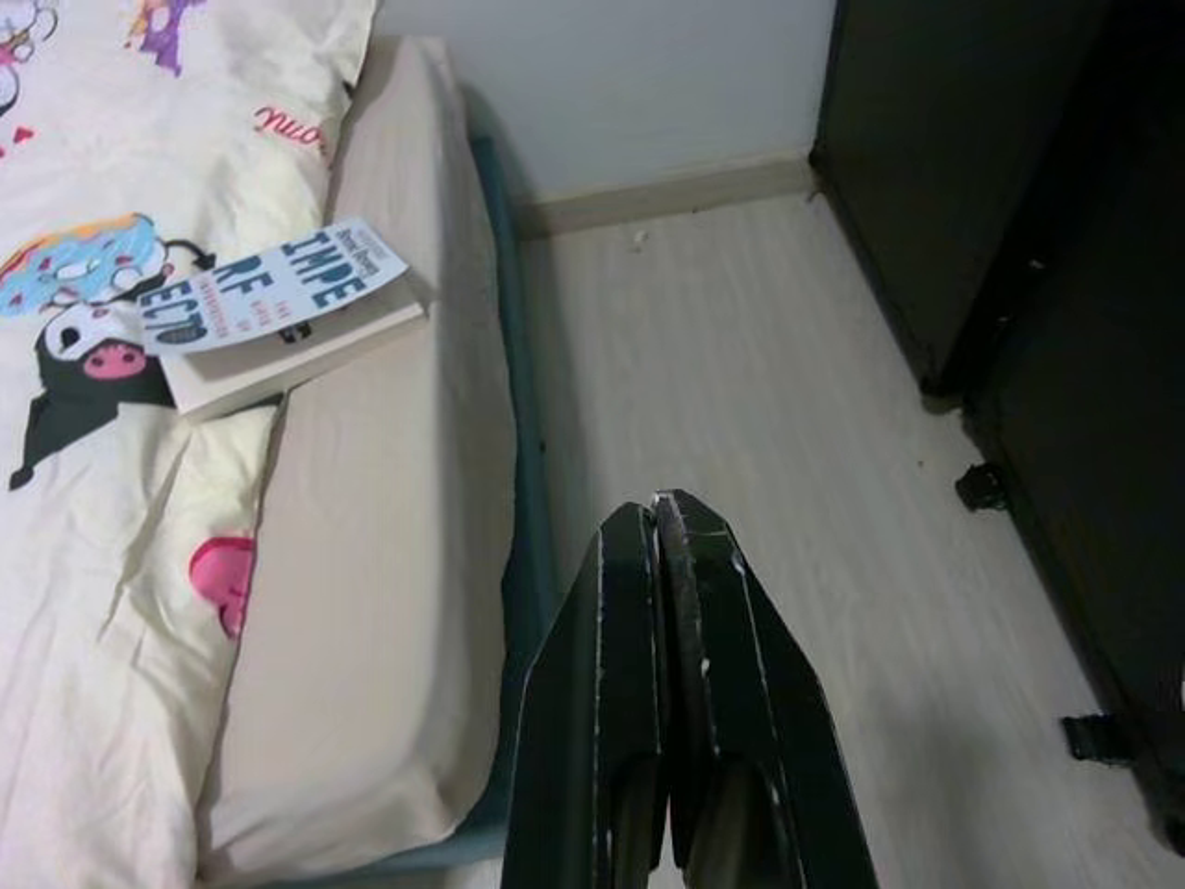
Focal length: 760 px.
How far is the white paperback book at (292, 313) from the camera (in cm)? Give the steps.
Physical span: about 20.1 cm
Edges: (161, 363), (407, 270)
Span in the image = sqrt((407 - 161)^2 + (363 - 270)^2) = 263 px
Distance from the camera = focal length * physical span / span in the image = 760 * 20.1 / 263 = 58.1 cm
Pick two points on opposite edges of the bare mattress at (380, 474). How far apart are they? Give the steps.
Physical span: about 19.9 cm
Edges: (275, 453), (511, 502)
Span in the image = sqrt((511 - 275)^2 + (502 - 453)^2) = 241 px
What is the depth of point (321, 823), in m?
0.470
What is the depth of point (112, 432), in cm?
53.9
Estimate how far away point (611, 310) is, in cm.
113.3
